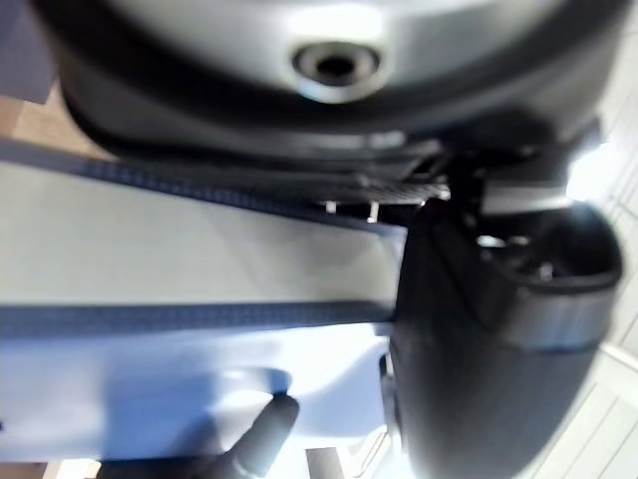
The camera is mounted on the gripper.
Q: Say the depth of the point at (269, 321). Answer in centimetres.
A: 8
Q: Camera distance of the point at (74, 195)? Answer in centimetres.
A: 7
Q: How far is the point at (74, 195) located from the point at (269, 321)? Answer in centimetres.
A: 6
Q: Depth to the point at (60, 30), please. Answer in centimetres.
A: 4
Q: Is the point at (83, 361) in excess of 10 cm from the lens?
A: no
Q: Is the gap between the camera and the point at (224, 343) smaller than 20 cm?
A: yes
